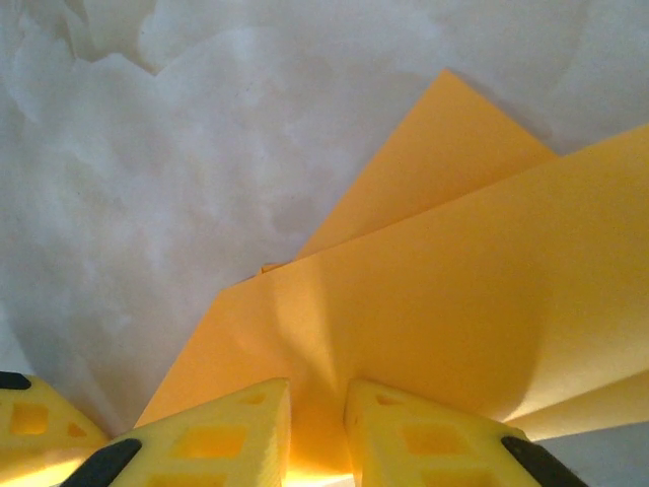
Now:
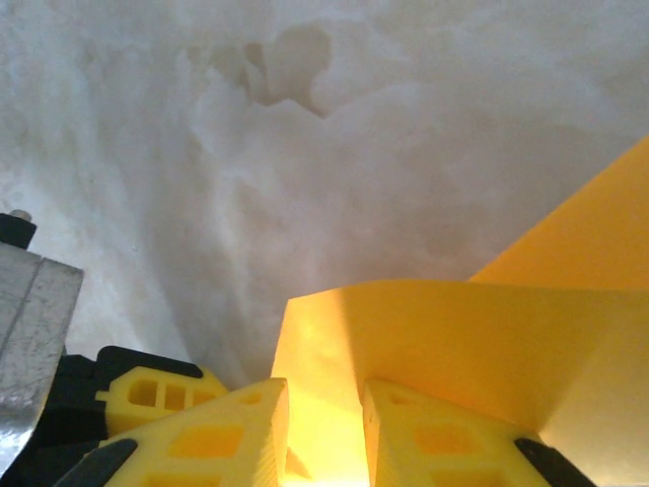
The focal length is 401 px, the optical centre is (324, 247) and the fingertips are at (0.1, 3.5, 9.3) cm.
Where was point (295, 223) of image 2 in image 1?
[135, 205]
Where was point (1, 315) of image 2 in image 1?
out of view
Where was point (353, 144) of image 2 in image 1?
[190, 105]
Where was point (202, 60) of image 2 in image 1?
[13, 6]
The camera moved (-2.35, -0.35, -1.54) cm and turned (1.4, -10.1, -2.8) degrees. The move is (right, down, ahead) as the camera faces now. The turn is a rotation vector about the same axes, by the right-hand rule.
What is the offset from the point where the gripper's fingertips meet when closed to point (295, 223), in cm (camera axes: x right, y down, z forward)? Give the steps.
In image 1: (135, 205)
Lens distortion: small
Corrected for the turn = (135, 205) rotated by (-1.4, 10.1, 2.8) degrees = (218, 210)
Parallax in x = 218 − 295 = -77 px
Pixels from centre = 218 − 324 = -106 px
Depth = (focal length × move right − pixels from centre × move ahead) / parallax = (401 × (-2.35) − (-106) × (-1.54)) / (-77) = (-942.35 − 163.24) / (-77) = -1105.59 / (-77) = 14.4 cm
Right of the camera = (x − centre x) × depth / focal length = (295 − 324) × 14.4 / 401 = -1.0 cm
Down from the camera = (y − centre y) × depth / focal length = (223 − 247) × 14.4 / 401 = -0.9 cm
Offset = (right, down, depth) − fingertips = (-1.0, -0.9, 14.4) − (0.1, 3.5, 9.3) = (-1.1, -4.4, 5.1) cm
Would the fingertips close on that exact spot? no
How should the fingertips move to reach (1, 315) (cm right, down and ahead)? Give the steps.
In image 1: out of view, so can't triangulate
Depth by eye ≈ 7.5 cm
Right of the camera = (x − centre x) × depth / focal length = (1 − 324) × 7.5 / 401 = -6.0 cm
Down from the camera = (y − centre y) × depth / focal length = (315 − 247) × 7.5 / 401 = 1.3 cm
Offset = (right, down, depth) − fingertips = (-6.0, 1.3, 7.5) − (0.1, 3.5, 9.3) = (-6.1, -2.2, -1.8) cm
Would the fingertips close on that exact spot? no
